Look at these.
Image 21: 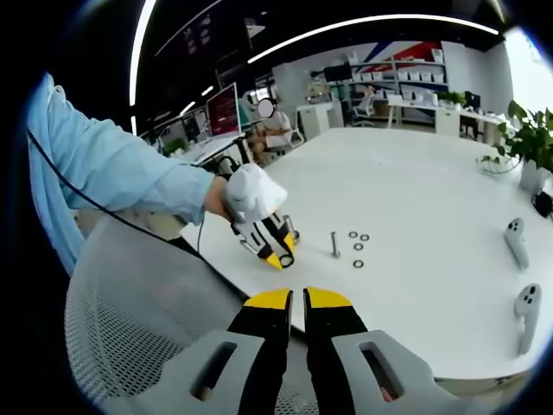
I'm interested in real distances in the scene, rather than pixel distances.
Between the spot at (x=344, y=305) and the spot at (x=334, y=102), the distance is 4239 millimetres.
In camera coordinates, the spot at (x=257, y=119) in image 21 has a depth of 1899 millimetres.
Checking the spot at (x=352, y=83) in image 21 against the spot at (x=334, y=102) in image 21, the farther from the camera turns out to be the spot at (x=352, y=83) in image 21.
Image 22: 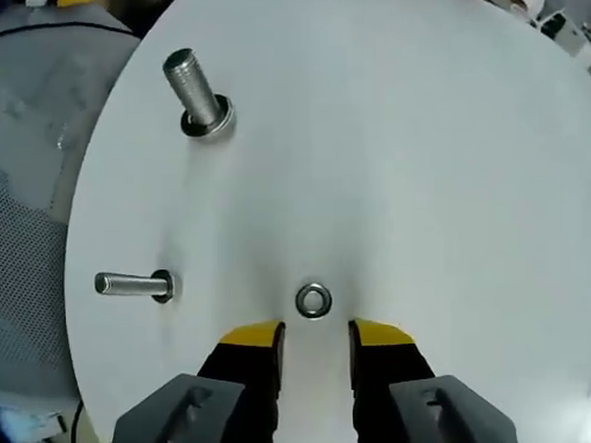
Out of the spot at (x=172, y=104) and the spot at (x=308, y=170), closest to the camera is the spot at (x=308, y=170).
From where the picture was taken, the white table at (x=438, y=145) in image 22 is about 150 millimetres away.
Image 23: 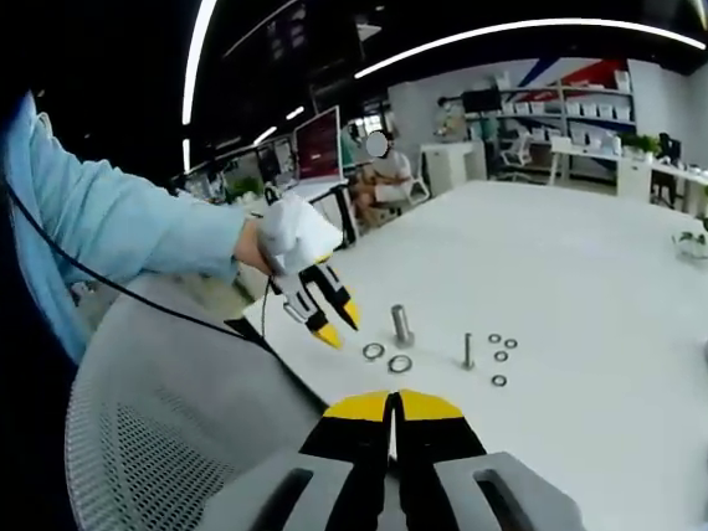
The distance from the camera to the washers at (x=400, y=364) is 349 millimetres.
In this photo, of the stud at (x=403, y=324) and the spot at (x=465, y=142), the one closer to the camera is the stud at (x=403, y=324).
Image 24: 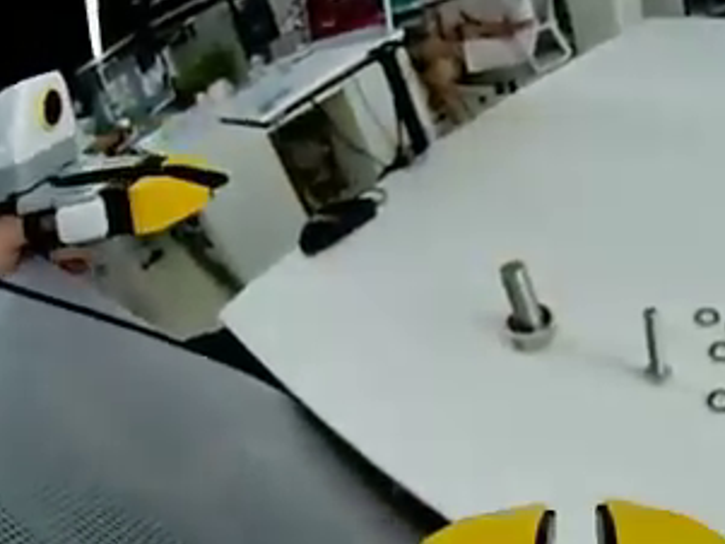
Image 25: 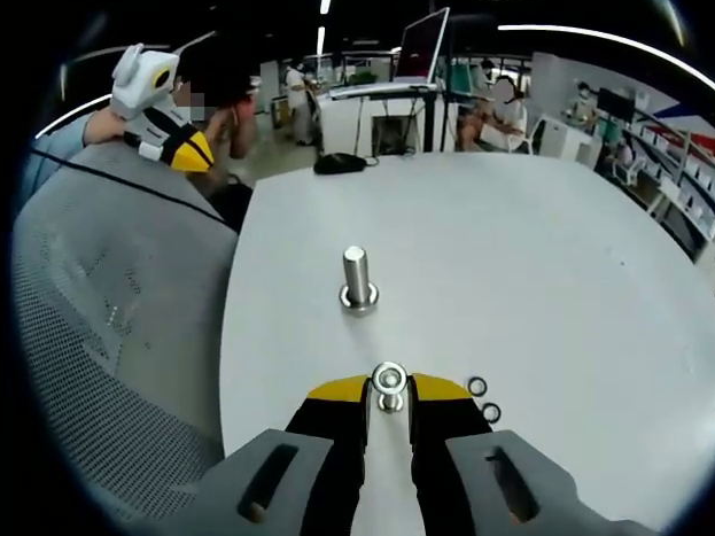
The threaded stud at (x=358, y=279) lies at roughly 202 millimetres from the camera.
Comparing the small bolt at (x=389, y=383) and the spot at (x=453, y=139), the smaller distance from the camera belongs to the small bolt at (x=389, y=383).
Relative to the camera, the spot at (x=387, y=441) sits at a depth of 145 millimetres.
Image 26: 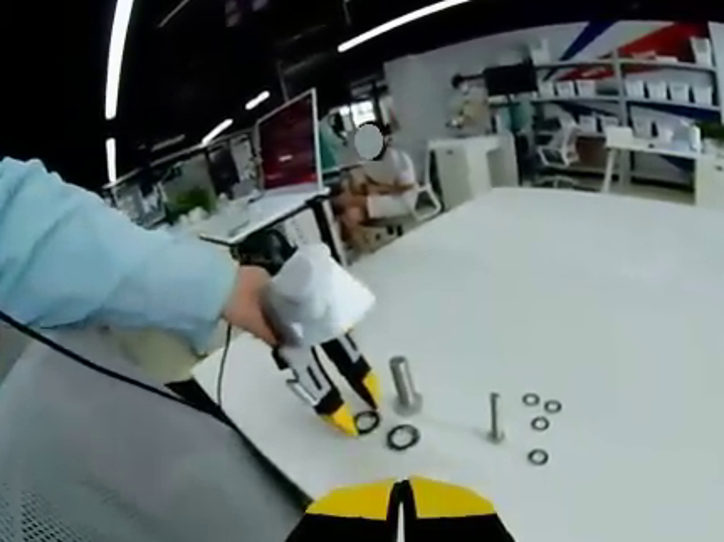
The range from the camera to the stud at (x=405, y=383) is 355 millimetres.
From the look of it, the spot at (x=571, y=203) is 931 millimetres from the camera.
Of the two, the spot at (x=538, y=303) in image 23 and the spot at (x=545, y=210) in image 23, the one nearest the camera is the spot at (x=538, y=303) in image 23.
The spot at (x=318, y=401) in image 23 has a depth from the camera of 339 millimetres.
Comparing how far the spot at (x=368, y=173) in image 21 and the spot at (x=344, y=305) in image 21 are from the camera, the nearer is the spot at (x=344, y=305) in image 21.
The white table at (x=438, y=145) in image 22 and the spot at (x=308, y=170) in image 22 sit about 99 millimetres from each other.
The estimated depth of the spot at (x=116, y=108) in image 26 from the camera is 3570 millimetres.
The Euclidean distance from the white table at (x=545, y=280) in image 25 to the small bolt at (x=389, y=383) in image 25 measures 247 millimetres.
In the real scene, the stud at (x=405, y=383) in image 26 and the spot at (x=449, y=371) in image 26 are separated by 85 millimetres, point to point.
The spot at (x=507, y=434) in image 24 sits 315 millimetres from the camera.
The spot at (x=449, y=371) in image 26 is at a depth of 413 millimetres.
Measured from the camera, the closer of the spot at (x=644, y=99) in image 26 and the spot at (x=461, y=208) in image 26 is the spot at (x=461, y=208) in image 26.
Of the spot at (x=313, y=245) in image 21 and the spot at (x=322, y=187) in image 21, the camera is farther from the spot at (x=322, y=187) in image 21.
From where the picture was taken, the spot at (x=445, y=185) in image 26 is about 3651 millimetres away.
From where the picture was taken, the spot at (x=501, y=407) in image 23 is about 235 millimetres away.
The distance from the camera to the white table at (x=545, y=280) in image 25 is 235 millimetres.
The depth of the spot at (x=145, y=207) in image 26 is 4152 millimetres.
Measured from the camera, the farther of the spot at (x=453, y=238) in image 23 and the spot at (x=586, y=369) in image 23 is the spot at (x=453, y=238) in image 23.
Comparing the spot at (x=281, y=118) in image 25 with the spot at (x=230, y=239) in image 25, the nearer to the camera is the spot at (x=230, y=239) in image 25.
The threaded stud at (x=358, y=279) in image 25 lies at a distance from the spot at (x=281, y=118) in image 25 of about 5004 millimetres.
